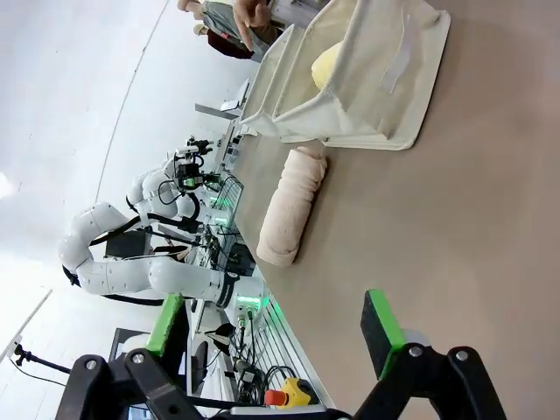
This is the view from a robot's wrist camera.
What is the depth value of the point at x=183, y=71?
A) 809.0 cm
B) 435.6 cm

B) 435.6 cm

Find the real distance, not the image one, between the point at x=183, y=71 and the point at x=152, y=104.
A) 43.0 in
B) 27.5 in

B) 27.5 in

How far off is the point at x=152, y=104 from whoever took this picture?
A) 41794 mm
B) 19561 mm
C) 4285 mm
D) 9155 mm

C) 4285 mm

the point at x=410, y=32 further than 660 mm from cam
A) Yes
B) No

B) No

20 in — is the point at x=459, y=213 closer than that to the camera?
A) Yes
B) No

A) Yes

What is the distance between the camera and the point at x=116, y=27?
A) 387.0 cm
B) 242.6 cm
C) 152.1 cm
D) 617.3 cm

A) 387.0 cm

